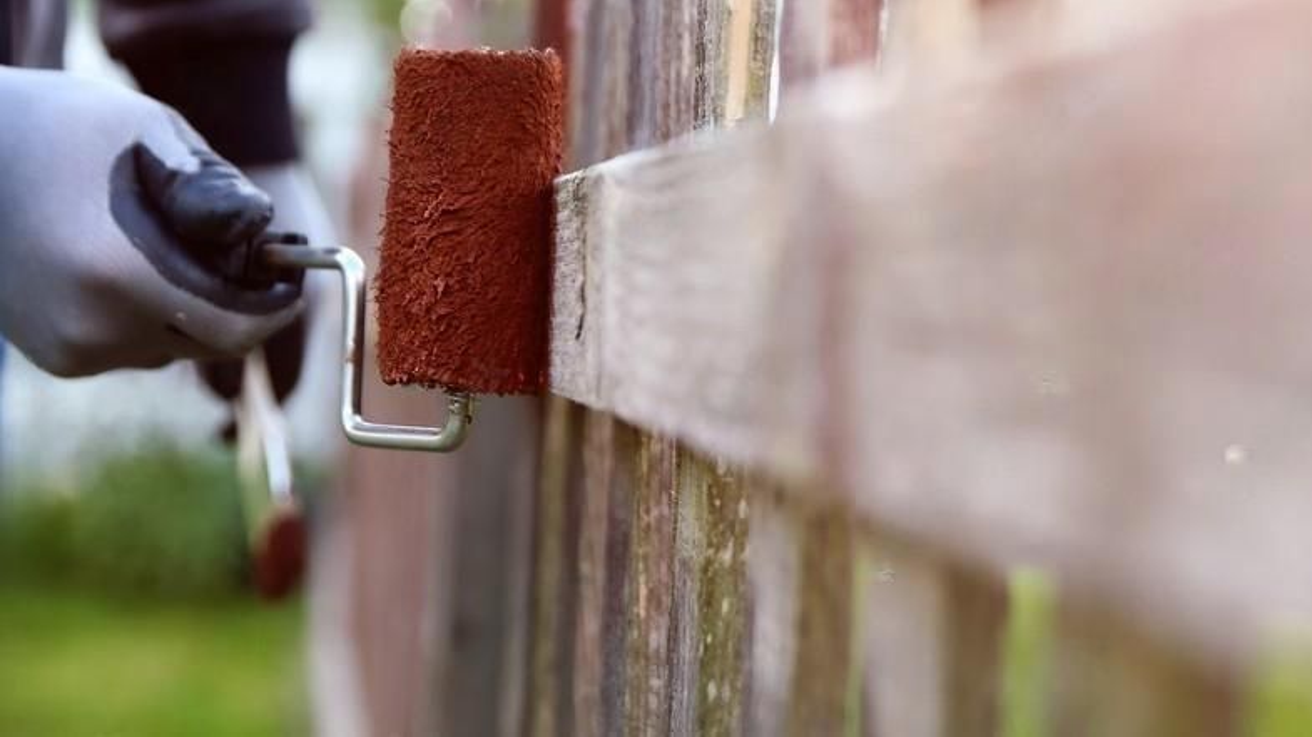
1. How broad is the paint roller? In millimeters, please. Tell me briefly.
Around 118mm across.
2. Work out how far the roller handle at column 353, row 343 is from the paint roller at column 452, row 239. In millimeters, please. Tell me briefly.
approx 71mm
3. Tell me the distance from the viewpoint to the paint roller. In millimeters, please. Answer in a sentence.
That's 904mm.
